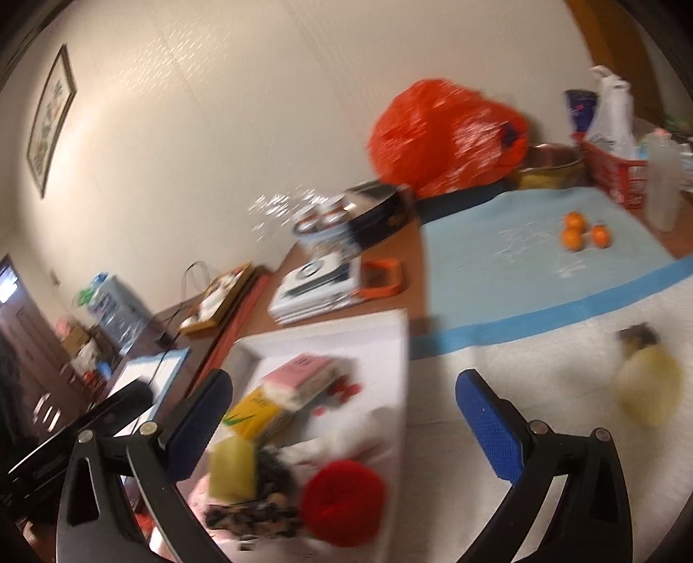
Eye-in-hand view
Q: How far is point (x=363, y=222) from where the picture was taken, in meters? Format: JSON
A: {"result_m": 0.476}
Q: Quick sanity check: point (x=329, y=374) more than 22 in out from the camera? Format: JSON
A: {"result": false}
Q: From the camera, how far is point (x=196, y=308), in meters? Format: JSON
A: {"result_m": 0.854}
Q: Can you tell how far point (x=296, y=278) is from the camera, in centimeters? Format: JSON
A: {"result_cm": 40.4}
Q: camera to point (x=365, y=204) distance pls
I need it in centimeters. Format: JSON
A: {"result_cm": 52.2}
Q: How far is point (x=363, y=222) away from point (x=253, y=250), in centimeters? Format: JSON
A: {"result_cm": 54.7}
